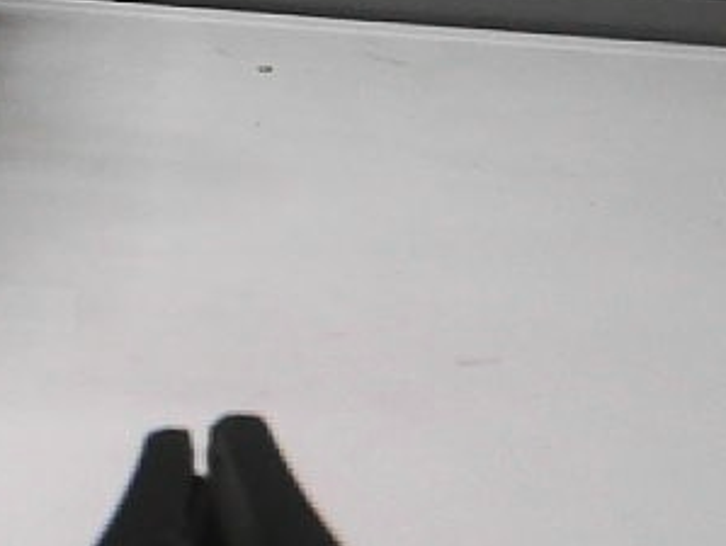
(1) Tell me the distance from the camera to the bare white desk located at (445,265). Report lengths in centimetres. Return JSON.
Solution: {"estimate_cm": 50.7}
(2) What distance is the spot at pixel (117,256) from the camera at? Report lengths in centimetres. Return JSON.
Solution: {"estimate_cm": 47.6}
(3) What is the depth value of the spot at pixel (285,231)? Report lengths in centimetres. Return JSON.
Solution: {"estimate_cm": 51.3}
(4) Which is further into the scene, the spot at pixel (661,382) or the spot at pixel (416,35)? Return JSON.
Solution: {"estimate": "spot at pixel (416,35)"}
(5) Estimate, in the real 3D scene, the distance from the spot at pixel (117,256) to the bare white desk located at (445,265). Report lengths in centimetres. Return JSON.
Solution: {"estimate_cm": 13.6}
(6) Identify the one closer to the camera: the spot at pixel (707,134) or the spot at pixel (630,423). Return JSON.
Solution: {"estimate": "spot at pixel (630,423)"}
(7) How far from the camera would you say the spot at pixel (57,360) is? Report lengths in centimetres. Return JSON.
Solution: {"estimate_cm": 41.3}
(8) distance the spot at pixel (661,382) and the spot at pixel (630,423)
Report lengths in centimetres. Return JSON.
Solution: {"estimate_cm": 3.2}
